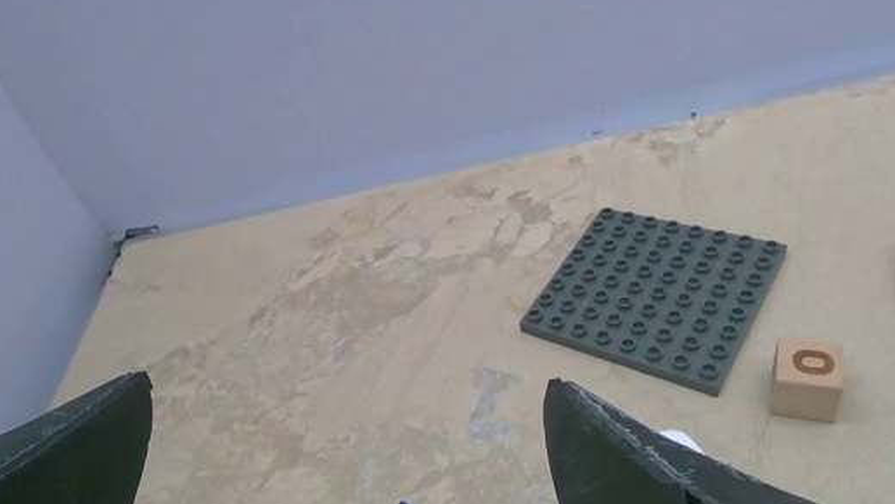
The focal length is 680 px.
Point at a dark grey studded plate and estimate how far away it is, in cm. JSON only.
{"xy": [651, 295], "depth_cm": 43.4}
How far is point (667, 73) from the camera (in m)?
0.58
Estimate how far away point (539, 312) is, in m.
0.45
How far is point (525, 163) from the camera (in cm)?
59.2
